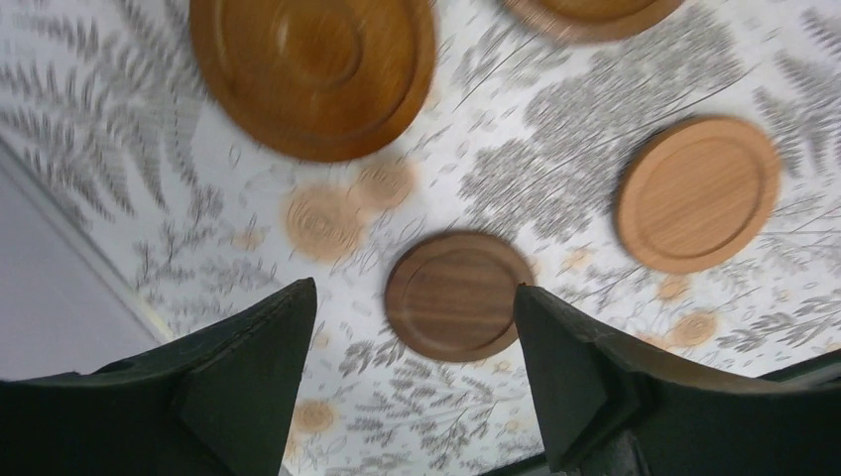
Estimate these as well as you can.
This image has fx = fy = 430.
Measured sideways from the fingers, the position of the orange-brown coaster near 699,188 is 15.3 cm right.
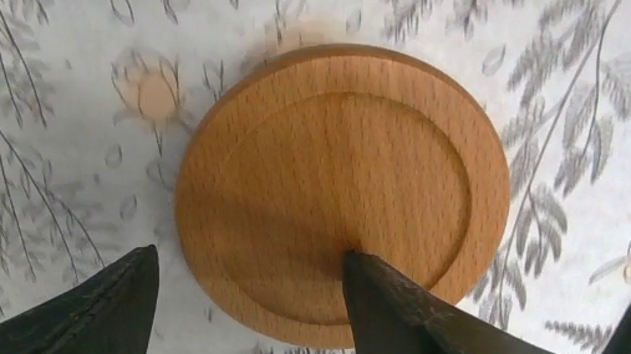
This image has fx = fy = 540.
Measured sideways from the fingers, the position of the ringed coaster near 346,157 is 2.4 cm right.
